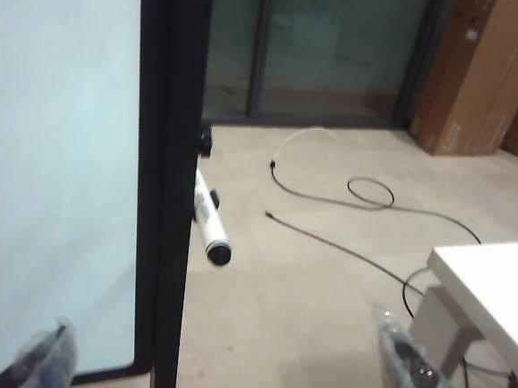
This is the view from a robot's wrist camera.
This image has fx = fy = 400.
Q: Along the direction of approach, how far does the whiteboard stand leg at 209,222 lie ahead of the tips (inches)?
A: 5.8
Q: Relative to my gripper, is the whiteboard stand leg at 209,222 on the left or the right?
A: left
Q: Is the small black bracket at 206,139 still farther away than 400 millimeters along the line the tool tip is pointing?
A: nope
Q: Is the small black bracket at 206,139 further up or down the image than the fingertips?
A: up
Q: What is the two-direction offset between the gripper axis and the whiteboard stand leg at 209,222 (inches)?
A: left by 1.2, down by 3.3
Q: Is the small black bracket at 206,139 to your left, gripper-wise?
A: yep
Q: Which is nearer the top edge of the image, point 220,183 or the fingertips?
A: point 220,183
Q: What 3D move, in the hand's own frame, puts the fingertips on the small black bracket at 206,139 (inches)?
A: left by 1.3, down by 1.5, forward by 7.0
